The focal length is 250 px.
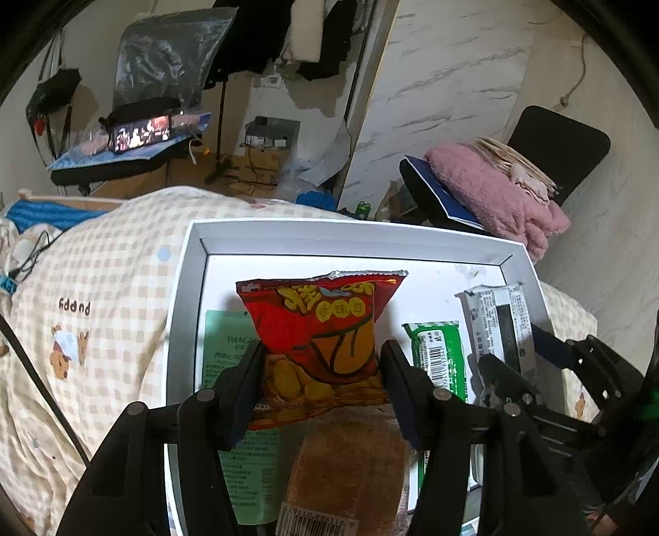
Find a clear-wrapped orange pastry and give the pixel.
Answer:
[349, 466]

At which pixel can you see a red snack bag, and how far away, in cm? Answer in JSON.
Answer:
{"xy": [321, 329], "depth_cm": 10.1}

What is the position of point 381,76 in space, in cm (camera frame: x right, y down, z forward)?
(23.3, -81.1, 73.6)

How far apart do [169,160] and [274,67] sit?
1100mm

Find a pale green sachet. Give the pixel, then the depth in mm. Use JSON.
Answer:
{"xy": [251, 474], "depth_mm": 90}

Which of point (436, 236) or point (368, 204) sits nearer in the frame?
point (436, 236)

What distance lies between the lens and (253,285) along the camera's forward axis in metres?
0.108

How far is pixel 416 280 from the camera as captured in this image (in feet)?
0.574

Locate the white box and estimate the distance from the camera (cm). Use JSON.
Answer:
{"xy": [185, 288], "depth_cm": 12.5}

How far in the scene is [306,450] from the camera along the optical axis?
0.097m

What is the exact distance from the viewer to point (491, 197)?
45.4 cm

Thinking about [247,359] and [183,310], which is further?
[183,310]

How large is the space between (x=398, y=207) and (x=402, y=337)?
1027 mm

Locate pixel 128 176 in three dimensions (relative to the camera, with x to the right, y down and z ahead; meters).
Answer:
(-0.443, -0.240, 0.412)

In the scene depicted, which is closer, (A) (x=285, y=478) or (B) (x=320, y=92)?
(A) (x=285, y=478)

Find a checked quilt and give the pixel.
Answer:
[103,288]

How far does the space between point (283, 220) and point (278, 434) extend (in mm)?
116

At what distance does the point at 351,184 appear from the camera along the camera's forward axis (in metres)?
1.111

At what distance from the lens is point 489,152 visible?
503 millimetres

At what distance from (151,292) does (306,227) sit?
10.9 centimetres

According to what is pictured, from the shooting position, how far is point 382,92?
78.9cm

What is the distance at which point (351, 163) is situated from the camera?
3.398 feet
